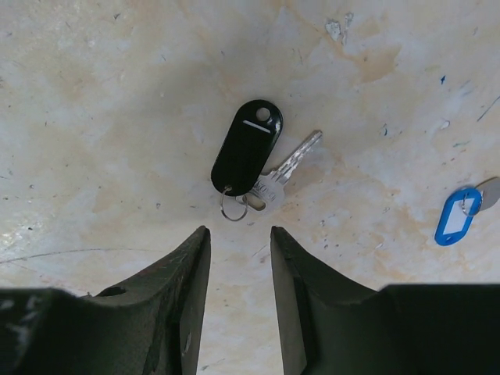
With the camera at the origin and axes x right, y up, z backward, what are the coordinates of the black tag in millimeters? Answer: (3, 27, -135)
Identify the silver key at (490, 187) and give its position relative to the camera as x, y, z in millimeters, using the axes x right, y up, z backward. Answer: (153, 1, -193)
